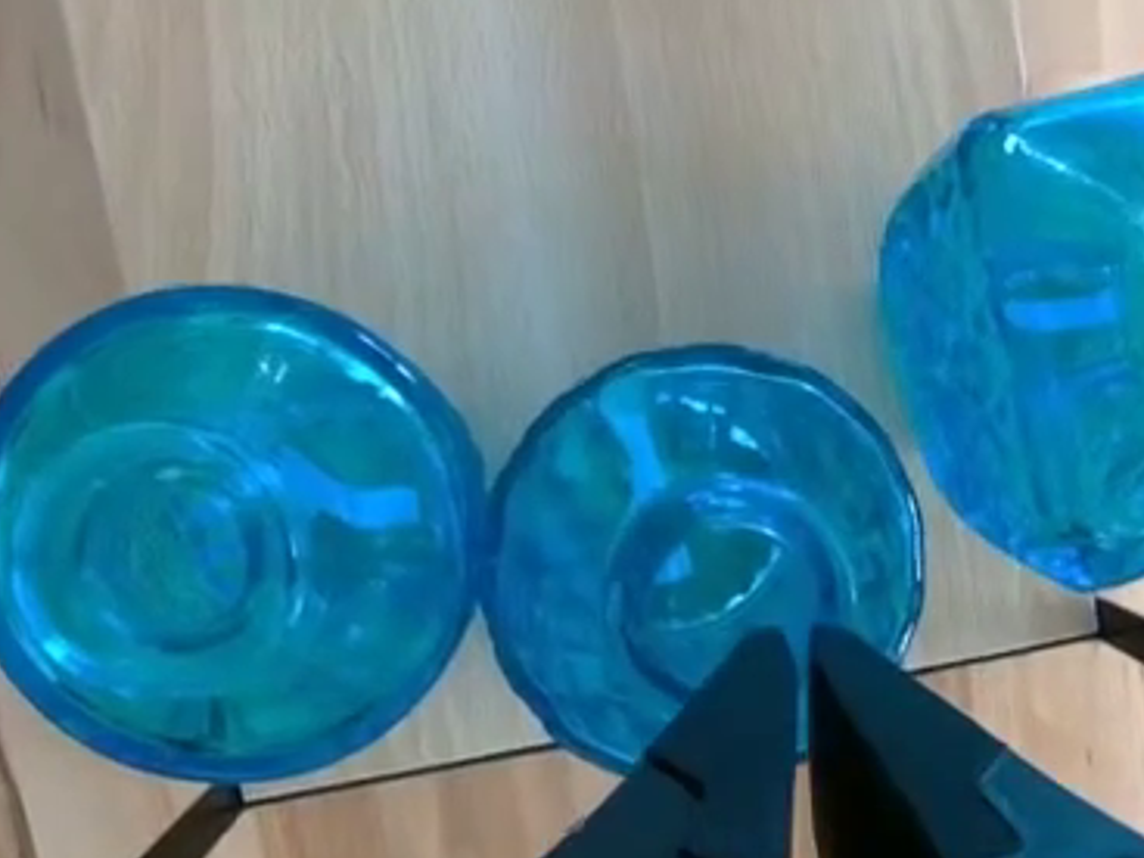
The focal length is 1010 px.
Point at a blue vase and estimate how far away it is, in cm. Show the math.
Position in the image: (225, 492)
Opposite edges: (220, 287), (220, 778)
Apparent size = 778 - 287 = 491 px
Real size ~ 6.5 cm
Distance from the camera = focal length * real size / apparent size = 1010 * 6.5 / 491 = 13.4 cm
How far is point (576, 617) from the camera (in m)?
0.137
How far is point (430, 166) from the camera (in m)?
0.212
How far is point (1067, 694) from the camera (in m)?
0.286
